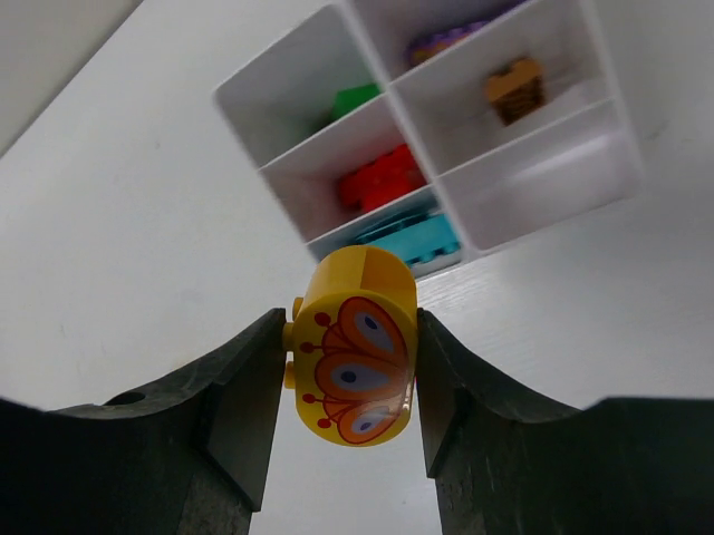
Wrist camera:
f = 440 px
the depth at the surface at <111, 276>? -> 52.2 cm.
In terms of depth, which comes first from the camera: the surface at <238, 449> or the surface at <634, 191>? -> It's the surface at <238, 449>.
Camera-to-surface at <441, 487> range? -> It's roughly 9.2 cm from the lens.
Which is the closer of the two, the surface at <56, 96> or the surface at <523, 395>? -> The surface at <523, 395>, it seems.
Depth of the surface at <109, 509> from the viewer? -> Close to 5.3 cm.
